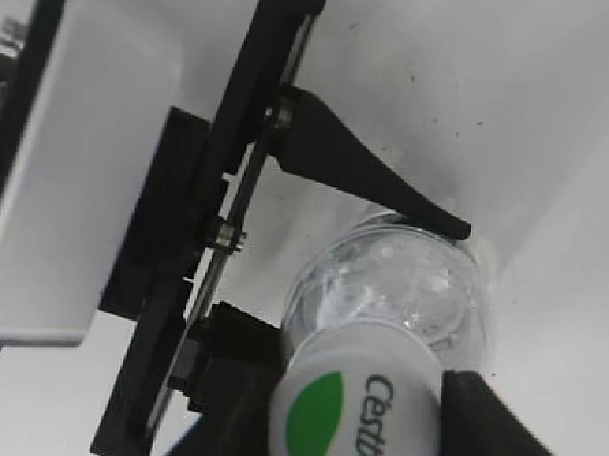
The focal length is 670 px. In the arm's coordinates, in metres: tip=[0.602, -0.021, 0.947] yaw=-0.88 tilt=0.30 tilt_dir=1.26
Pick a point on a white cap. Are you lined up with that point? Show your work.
White cap: at (354, 437)
Going straight down, the gripper lands at: (357, 422)
Error right in the picture ≈ 0.001 m
Error up in the picture ≈ 0.001 m
Picture right, in the arm's axes = (cos(yaw), sin(yaw)) = (cos(-0.88), sin(-0.88)) = (0.637, -0.771)
Picture up, in the arm's axes = (-sin(yaw), cos(yaw)) = (0.771, 0.637)
Move = error right × picture right + error up × picture up = 0.001 × (0.637, -0.771) + 0.001 × (0.771, 0.637) = (0.001, 0.000) m
Goal = tip + move = (0.602, -0.021) + (0.001, 0.000) = (0.603, -0.021) m
Distance to move = √(0.001² + 0.000²) = 0.001 m
Lined up (within 0.02 m)? 0.001 < 0.02, so yes
